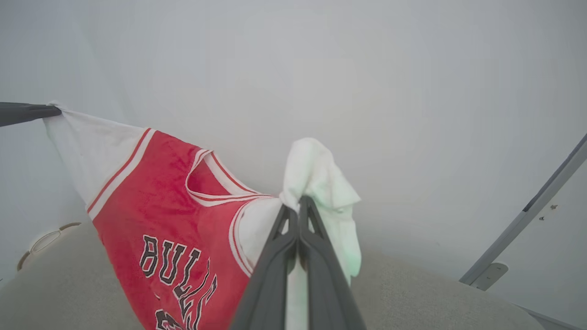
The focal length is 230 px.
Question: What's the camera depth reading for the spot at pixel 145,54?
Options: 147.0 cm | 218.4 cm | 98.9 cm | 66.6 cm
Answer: 66.6 cm

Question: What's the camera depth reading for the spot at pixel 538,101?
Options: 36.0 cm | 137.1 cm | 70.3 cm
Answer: 36.0 cm

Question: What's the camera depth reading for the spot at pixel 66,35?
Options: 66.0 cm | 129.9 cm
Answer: 66.0 cm

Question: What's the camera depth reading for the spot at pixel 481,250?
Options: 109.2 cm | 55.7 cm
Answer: 55.7 cm

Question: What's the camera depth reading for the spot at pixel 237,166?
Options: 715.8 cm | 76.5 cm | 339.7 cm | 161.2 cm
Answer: 76.5 cm

